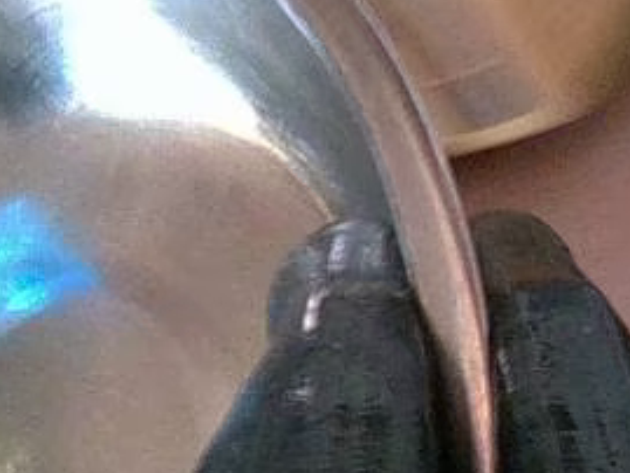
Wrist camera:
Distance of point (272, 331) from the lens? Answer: approximately 76 mm
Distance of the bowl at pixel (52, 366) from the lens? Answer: approximately 164 mm
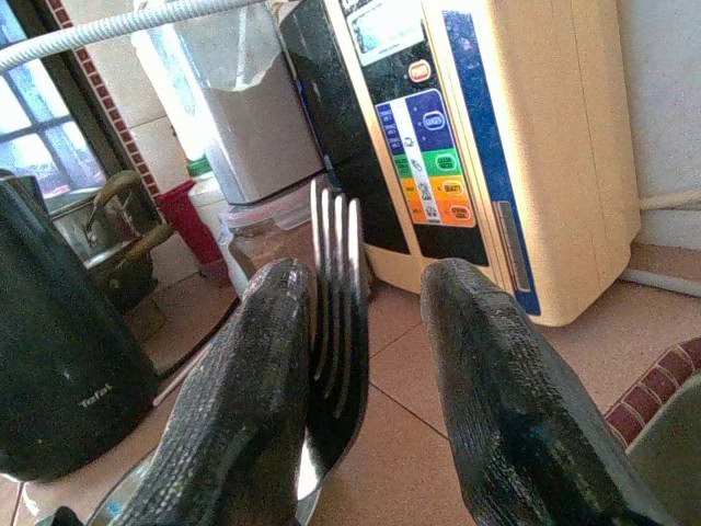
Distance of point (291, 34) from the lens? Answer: approximately 395 mm
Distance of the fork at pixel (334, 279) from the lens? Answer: approximately 95 mm
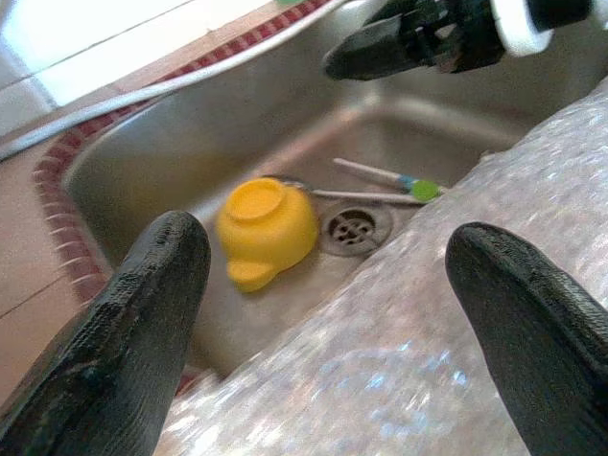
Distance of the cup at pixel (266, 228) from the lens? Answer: approximately 365 mm
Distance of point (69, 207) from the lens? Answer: approximately 272 mm
